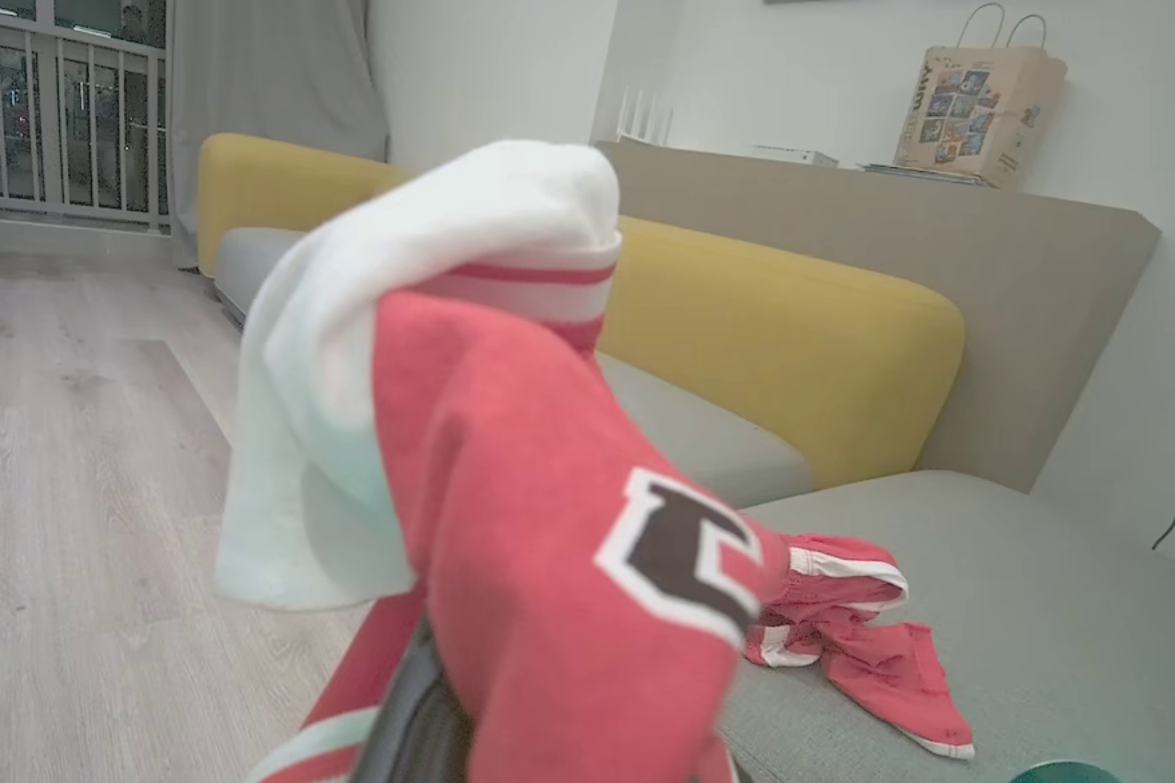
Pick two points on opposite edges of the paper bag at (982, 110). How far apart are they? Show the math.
Real span ≈ 28.9 cm
Opposite edges: (917, 91), (1044, 129)
Span in the image = sqrt((1044 - 917)^2 + (129 - 91)^2) = 133 px
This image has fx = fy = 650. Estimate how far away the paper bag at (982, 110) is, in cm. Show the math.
Depth = focal length * real span / span in the image = 650 * 28.9 / 133 = 141.2 cm
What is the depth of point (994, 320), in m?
1.26
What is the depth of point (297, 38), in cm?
302.1
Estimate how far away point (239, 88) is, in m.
2.97
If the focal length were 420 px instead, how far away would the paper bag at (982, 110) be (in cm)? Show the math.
Depth = focal length * real span / span in the image = 420 * 28.9 / 133 = 91.3 cm
